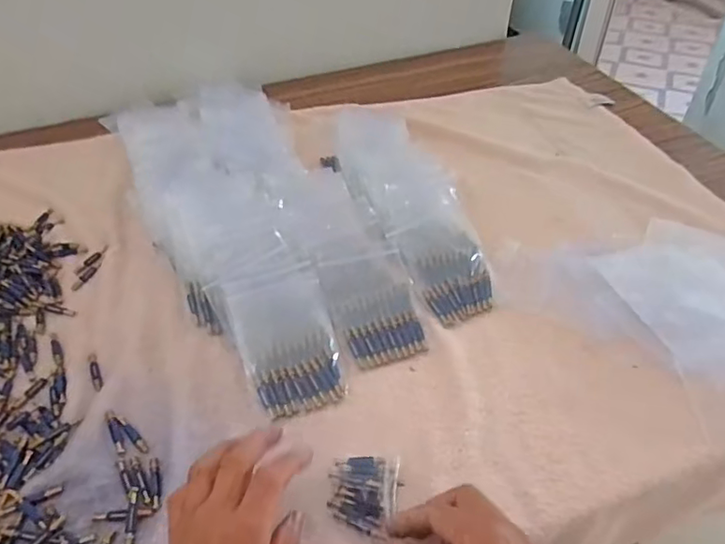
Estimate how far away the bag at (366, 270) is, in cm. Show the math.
Edge pixels: (326, 167), (388, 363)
True size: about 19.0 cm
Size in pixels = sqrt((388 - 326)^2 + (363 - 167)^2) = 206 px
Focal length: about 580 px
Distance = focal length * true size / size in pixels = 580 * 19.0 / 206 = 53.5 cm
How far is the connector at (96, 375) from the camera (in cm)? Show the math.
Edge pixels: (90, 354), (100, 390)
True size: about 3.1 cm
Size in pixels = sqrt((100 - 90)^2 + (390 - 354)^2) = 37 px
Distance = focal length * true size / size in pixels = 580 * 3.1 / 37 = 48.6 cm
